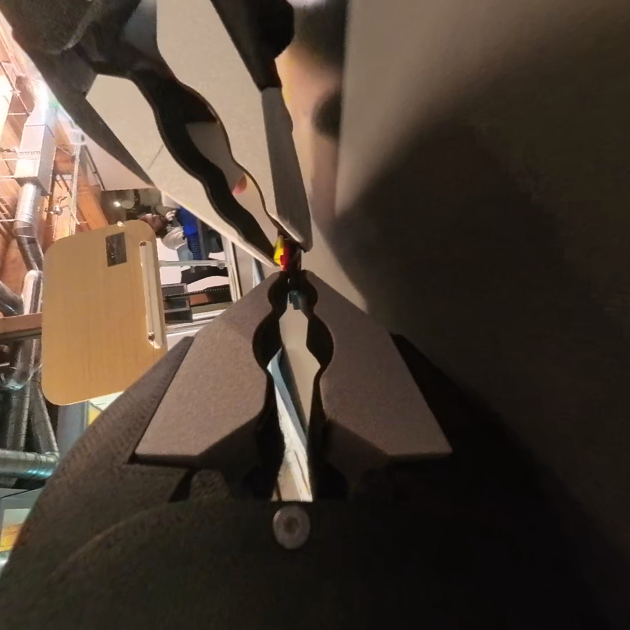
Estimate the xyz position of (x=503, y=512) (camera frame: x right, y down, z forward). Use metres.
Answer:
(0.032, 0.034, 0.059)

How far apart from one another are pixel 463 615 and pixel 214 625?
3.2 cm

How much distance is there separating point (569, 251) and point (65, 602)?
0.09 metres

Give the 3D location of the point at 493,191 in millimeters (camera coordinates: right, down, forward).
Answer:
(37, -26, 69)

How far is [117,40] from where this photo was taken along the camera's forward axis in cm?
11.6

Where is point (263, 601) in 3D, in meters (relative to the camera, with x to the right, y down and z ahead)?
(-0.007, 0.038, 0.043)

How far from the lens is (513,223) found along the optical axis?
0.217ft

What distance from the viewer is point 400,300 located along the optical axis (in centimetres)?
10.7

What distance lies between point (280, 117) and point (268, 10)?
4.3 centimetres

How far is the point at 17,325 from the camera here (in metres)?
2.71

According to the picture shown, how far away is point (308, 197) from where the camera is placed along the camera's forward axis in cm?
17.3

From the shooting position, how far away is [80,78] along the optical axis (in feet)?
0.38

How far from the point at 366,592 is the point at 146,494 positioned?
39 mm

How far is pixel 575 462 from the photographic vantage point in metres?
0.06

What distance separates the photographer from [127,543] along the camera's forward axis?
1.86 inches

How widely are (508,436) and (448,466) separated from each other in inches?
0.79

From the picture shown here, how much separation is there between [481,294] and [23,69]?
7.24 metres

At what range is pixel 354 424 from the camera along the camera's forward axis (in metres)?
0.07
